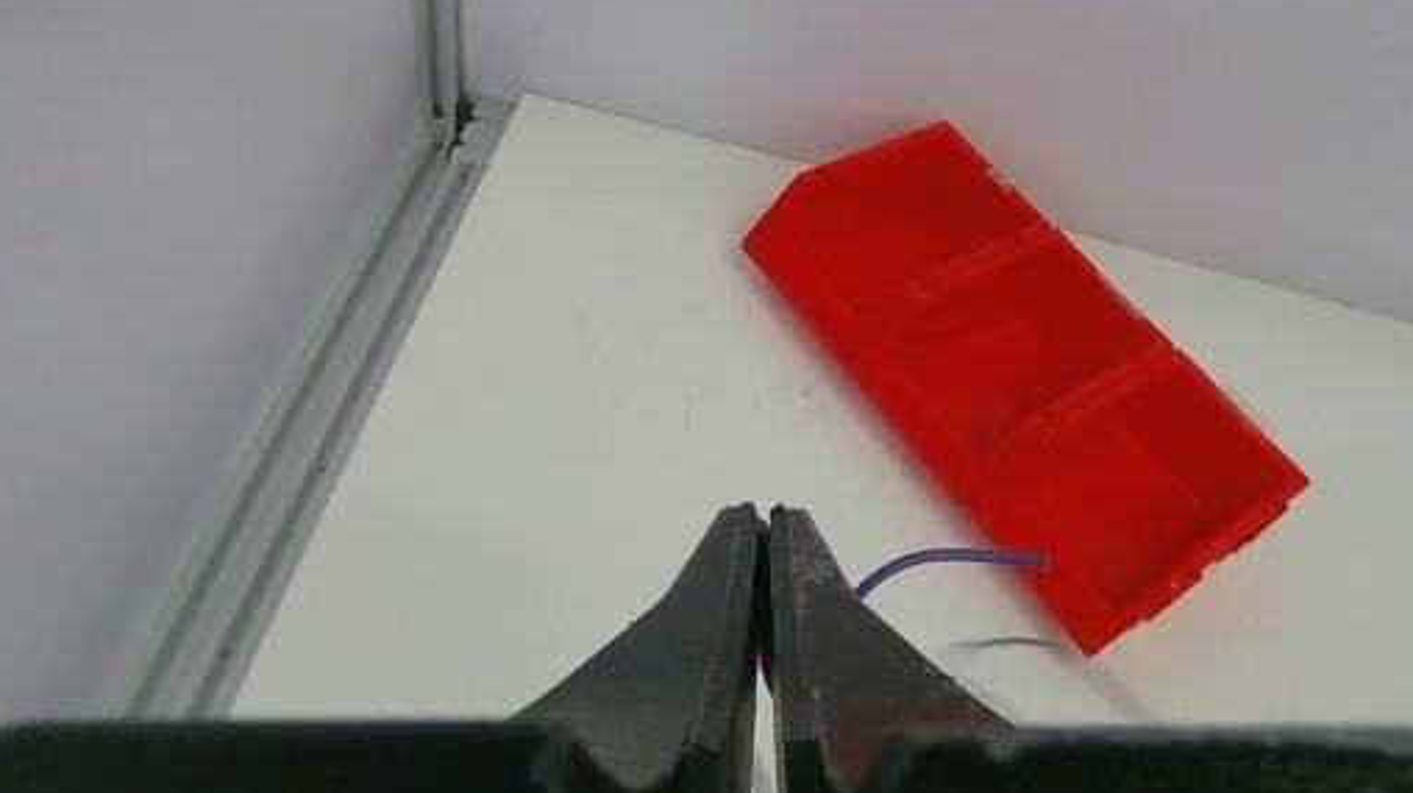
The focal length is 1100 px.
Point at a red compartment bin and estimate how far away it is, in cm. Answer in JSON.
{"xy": [1083, 441], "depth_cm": 70.5}
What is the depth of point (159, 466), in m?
0.580
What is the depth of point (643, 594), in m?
0.632
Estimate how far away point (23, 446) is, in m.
0.457
